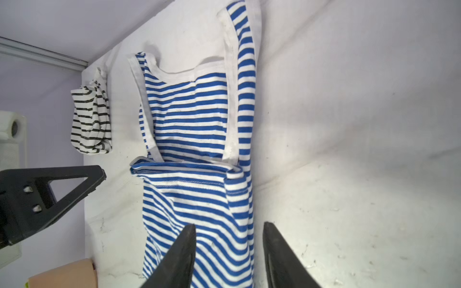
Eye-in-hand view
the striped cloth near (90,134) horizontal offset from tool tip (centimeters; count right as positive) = -29.4
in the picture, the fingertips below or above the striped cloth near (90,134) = below
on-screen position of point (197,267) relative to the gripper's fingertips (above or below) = below
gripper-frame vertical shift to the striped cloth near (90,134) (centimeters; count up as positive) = -6.0
